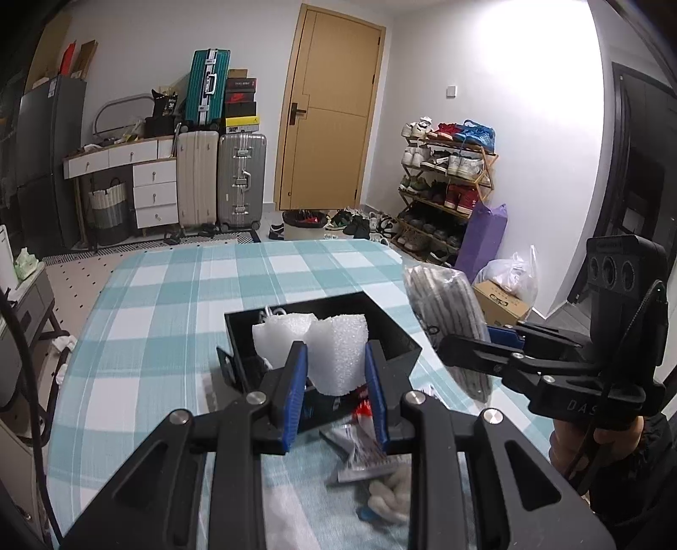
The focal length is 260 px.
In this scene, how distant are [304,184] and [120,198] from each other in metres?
1.700

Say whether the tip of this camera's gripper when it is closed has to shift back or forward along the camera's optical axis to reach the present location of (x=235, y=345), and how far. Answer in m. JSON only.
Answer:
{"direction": "forward", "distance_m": 0.091}

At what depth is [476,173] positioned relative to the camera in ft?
4.111

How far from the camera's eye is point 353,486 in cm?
18.0

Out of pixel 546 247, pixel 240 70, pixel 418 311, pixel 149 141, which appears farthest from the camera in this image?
pixel 240 70

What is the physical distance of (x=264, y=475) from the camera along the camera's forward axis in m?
0.177

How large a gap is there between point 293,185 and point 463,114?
64.92 inches

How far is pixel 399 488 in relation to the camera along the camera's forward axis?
0.516ft

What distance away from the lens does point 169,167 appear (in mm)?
1401

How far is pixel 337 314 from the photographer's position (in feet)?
1.055

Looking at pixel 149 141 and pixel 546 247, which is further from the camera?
pixel 149 141

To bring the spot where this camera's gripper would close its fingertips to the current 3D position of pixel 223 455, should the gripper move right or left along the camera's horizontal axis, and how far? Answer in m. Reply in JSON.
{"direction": "left", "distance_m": 0.029}

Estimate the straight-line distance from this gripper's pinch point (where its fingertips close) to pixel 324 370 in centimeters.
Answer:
1.9

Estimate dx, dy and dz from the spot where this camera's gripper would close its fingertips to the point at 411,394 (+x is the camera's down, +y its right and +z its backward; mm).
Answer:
(4, 25, 50)

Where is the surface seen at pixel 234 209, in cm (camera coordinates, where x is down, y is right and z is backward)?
(-53.0, -75.5, -175.2)

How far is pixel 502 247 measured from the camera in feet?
4.512

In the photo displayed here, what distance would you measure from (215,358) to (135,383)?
0.113 m

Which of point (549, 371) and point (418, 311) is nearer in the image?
point (549, 371)

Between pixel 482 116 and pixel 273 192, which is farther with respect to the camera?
pixel 273 192

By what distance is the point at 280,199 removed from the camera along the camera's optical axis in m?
2.382

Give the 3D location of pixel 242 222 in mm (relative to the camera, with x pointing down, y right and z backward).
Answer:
(-443, -712, -1826)

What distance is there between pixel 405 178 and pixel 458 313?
1.825 meters

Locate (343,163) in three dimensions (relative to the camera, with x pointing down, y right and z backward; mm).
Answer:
(-1200, 67, -2456)

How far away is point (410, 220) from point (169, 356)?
5.775 ft

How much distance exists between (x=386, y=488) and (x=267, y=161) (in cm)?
243.4

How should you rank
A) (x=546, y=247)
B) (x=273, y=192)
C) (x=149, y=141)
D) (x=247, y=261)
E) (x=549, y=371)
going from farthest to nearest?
1. (x=273, y=192)
2. (x=149, y=141)
3. (x=546, y=247)
4. (x=247, y=261)
5. (x=549, y=371)

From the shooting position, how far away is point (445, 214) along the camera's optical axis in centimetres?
170.8
